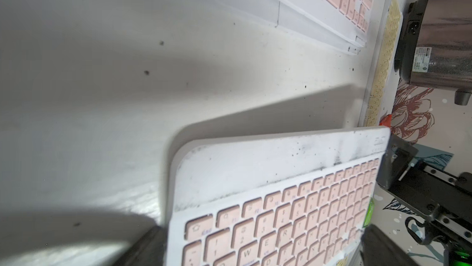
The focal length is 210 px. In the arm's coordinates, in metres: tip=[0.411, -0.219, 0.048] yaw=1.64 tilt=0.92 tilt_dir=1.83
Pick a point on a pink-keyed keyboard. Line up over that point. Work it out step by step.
Pink-keyed keyboard: pixel (274, 223)
Where the gripper would land: (230, 212)
Offset right in the picture ≈ 0.031 m
Offset up in the picture ≈ -0.027 m
Picture right, in the arm's axes = (cos(yaw), sin(yaw)) = (cos(1.64), sin(1.64)) = (-0.069, 0.998)
Picture up, in the arm's axes = (-sin(yaw), cos(yaw)) = (-0.998, -0.069)
Move = offset right × picture right + offset up × picture up = 0.031 × (-0.069, 0.998) + (-0.027) × (-0.998, -0.069) = (0.025, 0.033) m
New position = tip + move = (0.411, -0.219) + (0.025, 0.033) = (0.436, -0.186) m
Length of the move = √(0.025² + 0.033²) = 0.041 m
Lined up already (within 0.02 m)? 0.041 ≥ 0.02, so no
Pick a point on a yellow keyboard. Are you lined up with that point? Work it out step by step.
Yellow keyboard: pixel (386, 40)
Where the gripper would land: (230, 212)
Offset right in the picture ≈ 0.357 m
Offset up in the picture ≈ 0.074 m
Picture right, in the arm's axes = (cos(yaw), sin(yaw)) = (cos(1.64), sin(1.64)) = (-0.069, 0.998)
Picture up, in the arm's axes = (-sin(yaw), cos(yaw)) = (-0.998, -0.069)
Move = offset right × picture right + offset up × picture up = 0.357 × (-0.069, 0.998) + 0.074 × (-0.998, -0.069) = (-0.098, 0.351) m
New position = tip + move = (0.411, -0.219) + (-0.098, 0.351) = (0.313, 0.132) m
Length of the move = √((-0.098)² + 0.351²) = 0.364 m
Lined up (within 0.02 m)? 0.364 ≥ 0.02, so no
